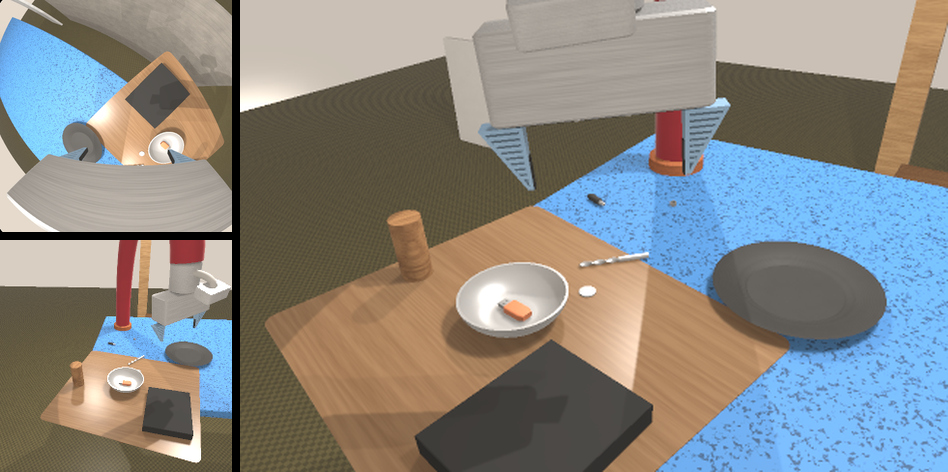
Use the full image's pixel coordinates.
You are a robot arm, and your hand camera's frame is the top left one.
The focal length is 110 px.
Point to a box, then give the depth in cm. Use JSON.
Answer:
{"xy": [157, 95], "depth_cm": 27.5}

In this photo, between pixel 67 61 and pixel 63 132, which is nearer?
pixel 67 61

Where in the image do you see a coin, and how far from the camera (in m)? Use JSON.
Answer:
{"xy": [141, 153], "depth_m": 0.349}

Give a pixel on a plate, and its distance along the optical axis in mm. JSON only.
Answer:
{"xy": [81, 139], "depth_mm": 390}

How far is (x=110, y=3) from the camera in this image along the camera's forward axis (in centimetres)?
38.6

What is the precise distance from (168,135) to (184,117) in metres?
0.079

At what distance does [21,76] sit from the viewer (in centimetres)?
42.4

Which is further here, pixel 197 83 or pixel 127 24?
pixel 197 83

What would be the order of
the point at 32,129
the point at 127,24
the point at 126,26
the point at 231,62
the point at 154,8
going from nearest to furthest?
the point at 231,62, the point at 154,8, the point at 32,129, the point at 127,24, the point at 126,26

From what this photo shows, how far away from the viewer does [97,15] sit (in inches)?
25.28

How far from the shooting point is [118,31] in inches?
30.59

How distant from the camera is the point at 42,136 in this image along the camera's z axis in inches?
18.20

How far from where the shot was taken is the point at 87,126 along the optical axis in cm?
35.9

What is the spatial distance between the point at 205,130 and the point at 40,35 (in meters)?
0.852

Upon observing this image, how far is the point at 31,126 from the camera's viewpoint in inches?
18.57

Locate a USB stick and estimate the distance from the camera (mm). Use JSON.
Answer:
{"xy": [165, 145], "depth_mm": 312}

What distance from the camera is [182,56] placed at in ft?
1.628

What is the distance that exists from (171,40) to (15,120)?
111.7 centimetres

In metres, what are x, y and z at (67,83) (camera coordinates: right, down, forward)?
(-0.182, -0.119, 0.358)

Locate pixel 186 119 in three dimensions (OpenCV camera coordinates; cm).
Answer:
(22.3, 1.2, 28.9)

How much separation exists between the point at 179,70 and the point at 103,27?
1102mm
